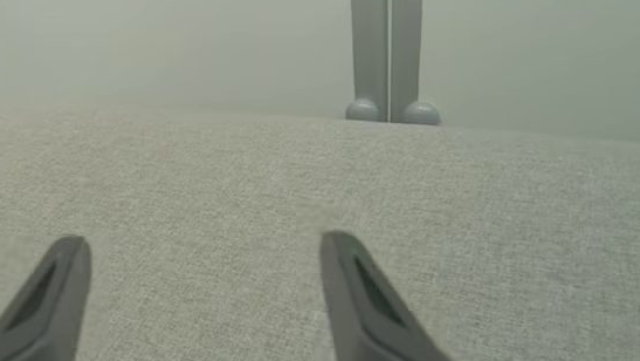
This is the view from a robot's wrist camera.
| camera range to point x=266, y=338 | 22.9 cm |
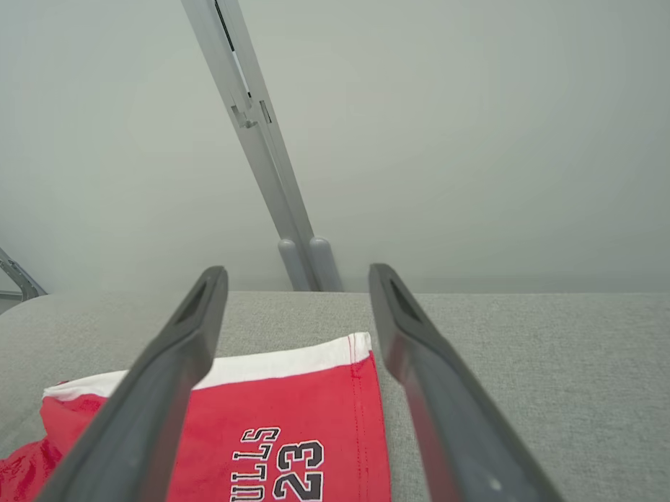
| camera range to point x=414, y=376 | 7.9 cm |
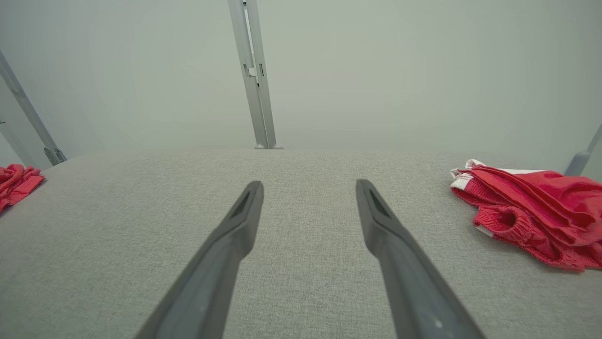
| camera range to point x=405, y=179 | 35.9 cm |
